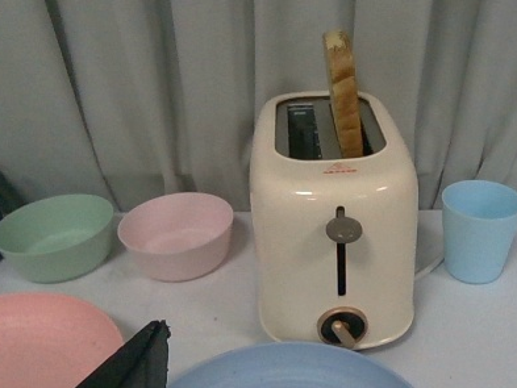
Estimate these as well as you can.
From the camera's view, which way would the blue cup have to be slid to move it away from the gripper, left or right?

right

Spin the picture a full turn in its own plane. Which side of the cream toaster is the blue cup on then, right or left?

right

